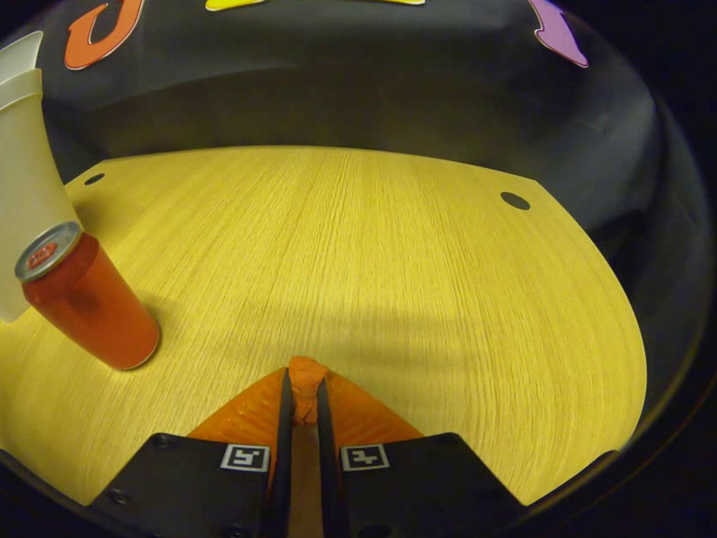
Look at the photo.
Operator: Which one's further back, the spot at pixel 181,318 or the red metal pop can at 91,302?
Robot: spot at pixel 181,318
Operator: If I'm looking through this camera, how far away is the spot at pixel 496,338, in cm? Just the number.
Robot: 20.9
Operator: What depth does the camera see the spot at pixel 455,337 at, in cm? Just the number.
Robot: 20.6
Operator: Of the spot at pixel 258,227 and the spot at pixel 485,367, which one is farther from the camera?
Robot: spot at pixel 258,227
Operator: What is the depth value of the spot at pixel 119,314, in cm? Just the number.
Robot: 11.1
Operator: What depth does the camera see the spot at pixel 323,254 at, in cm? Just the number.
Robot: 25.5
